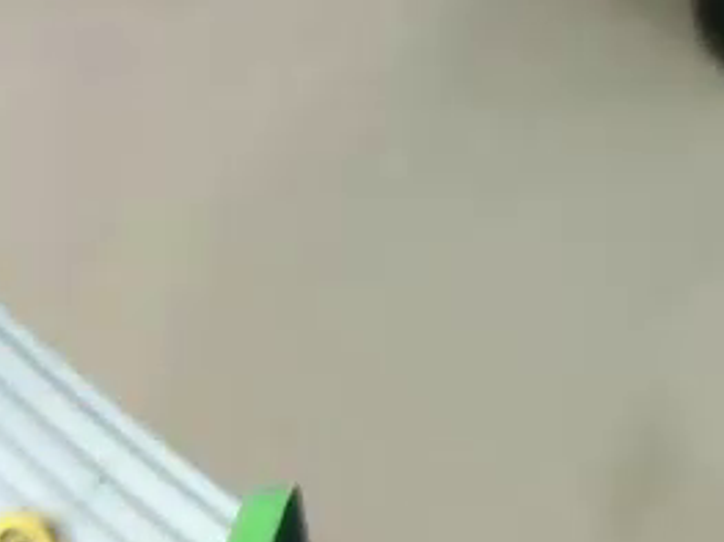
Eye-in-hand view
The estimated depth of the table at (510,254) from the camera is 44.4 centimetres.
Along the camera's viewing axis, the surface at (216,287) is 48.5 centimetres out.
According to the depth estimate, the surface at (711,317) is 41.8 centimetres from the camera.
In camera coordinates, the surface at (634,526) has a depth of 42.6 centimetres.
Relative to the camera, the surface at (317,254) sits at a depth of 47.0 centimetres.
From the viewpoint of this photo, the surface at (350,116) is 46.7 centimetres away.
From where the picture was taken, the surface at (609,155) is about 43.2 centimetres away.
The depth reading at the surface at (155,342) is 49.4 centimetres.
